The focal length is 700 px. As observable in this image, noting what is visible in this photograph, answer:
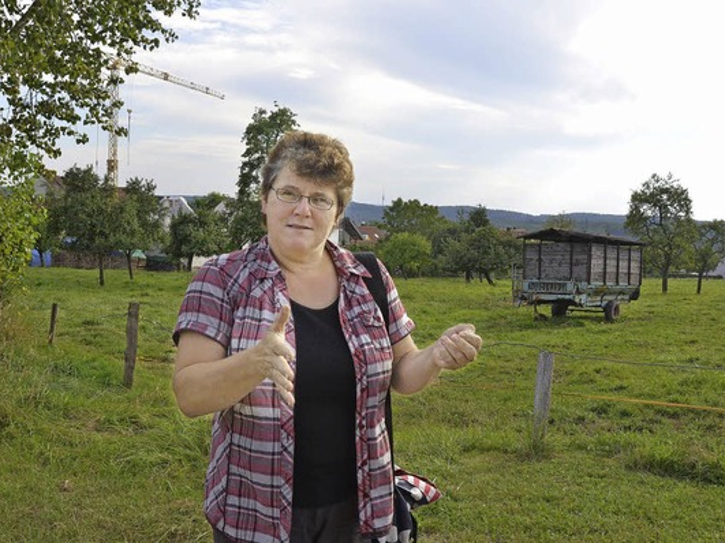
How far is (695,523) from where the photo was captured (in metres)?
4.72

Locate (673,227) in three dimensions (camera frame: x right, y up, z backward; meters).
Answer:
(15.32, 2.18, -34.03)

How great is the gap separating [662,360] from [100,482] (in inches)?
408

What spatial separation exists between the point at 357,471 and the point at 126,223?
104 feet

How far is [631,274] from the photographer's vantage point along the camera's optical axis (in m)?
22.6

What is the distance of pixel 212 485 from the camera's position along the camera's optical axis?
205 centimetres

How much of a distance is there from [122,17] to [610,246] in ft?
51.7

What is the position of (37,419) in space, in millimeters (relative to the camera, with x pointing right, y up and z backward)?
(-3032, -1384, -6687)

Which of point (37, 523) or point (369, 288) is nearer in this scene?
point (369, 288)

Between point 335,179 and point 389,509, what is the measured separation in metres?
1.02

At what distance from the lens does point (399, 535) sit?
227 cm

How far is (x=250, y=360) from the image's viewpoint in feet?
5.62

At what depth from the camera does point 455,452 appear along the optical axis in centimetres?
639

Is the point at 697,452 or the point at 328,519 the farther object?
the point at 697,452

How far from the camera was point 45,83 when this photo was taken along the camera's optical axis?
11094 mm

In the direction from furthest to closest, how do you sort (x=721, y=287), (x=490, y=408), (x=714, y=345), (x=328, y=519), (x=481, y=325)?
1. (x=721, y=287)
2. (x=481, y=325)
3. (x=714, y=345)
4. (x=490, y=408)
5. (x=328, y=519)

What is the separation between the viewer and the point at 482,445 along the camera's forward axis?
21.6 feet

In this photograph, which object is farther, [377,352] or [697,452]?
[697,452]

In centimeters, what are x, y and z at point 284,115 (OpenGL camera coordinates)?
(-411, 828, -3743)

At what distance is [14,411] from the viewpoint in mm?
6659

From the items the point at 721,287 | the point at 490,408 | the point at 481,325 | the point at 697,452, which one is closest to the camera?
the point at 697,452

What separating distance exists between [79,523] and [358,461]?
334 cm

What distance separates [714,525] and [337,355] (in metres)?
3.90
